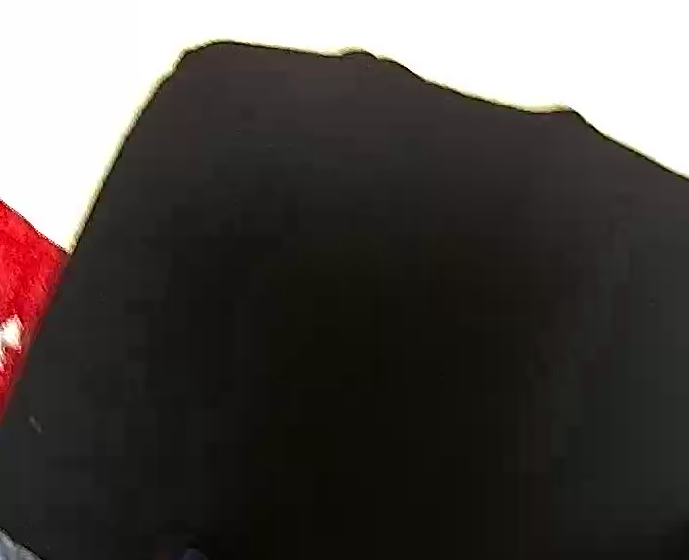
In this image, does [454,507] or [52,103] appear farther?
[52,103]

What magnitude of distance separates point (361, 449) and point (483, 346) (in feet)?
0.116

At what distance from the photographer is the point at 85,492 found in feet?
0.421

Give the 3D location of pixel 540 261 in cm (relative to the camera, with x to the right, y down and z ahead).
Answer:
(4.6, -0.5, 14.0)

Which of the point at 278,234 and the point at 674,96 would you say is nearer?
the point at 278,234

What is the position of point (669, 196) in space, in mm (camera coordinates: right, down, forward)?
(85, -25, 145)

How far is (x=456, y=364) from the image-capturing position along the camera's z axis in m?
0.132

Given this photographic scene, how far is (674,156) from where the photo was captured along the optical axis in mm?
195

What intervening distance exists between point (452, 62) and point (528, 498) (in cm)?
15.4

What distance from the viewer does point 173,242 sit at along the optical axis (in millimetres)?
150

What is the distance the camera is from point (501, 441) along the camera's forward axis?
125mm

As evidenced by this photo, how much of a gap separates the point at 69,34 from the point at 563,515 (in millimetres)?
236

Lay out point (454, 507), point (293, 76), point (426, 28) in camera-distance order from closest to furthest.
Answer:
point (454, 507) → point (293, 76) → point (426, 28)

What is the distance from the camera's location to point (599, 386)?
0.419 ft

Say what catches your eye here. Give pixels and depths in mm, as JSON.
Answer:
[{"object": "black pants", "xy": [476, 390], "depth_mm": 130}]

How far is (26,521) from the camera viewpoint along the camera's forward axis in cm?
12.7

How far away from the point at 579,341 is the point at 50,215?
0.497 feet

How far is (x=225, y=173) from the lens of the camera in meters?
0.156
